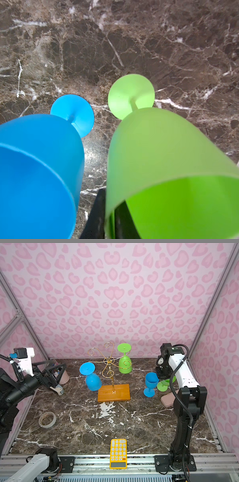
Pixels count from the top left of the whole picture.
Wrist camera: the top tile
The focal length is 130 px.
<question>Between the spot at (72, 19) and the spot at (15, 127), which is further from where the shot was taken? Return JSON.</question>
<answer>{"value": "spot at (72, 19)"}</answer>
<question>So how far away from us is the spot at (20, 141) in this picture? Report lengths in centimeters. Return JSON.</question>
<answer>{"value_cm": 6.3}</answer>
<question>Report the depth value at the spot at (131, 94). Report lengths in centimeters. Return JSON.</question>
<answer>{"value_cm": 22.0}</answer>
